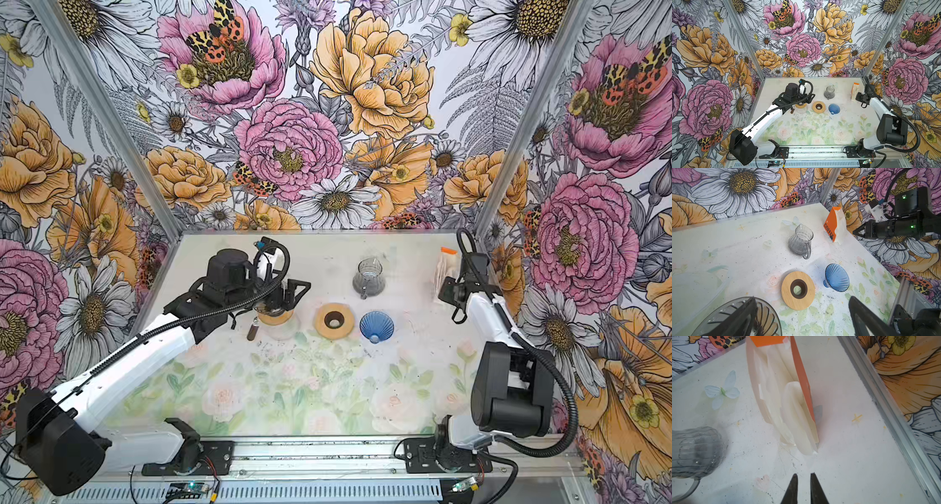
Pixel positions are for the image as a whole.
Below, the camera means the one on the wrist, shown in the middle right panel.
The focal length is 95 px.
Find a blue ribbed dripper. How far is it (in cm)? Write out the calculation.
Position in the image: (837, 278)
Edge pixels: (825, 275), (849, 279)
Size in pixels = sqrt((849 - 825)^2 + (279 - 275)^2) = 24 px
Real size: about 8.8 cm
Depth = focal length * real size / size in pixels = 95 * 8.8 / 24 = 34.8 cm
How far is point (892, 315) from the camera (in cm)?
41.0
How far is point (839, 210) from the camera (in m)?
0.50
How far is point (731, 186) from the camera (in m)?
0.37
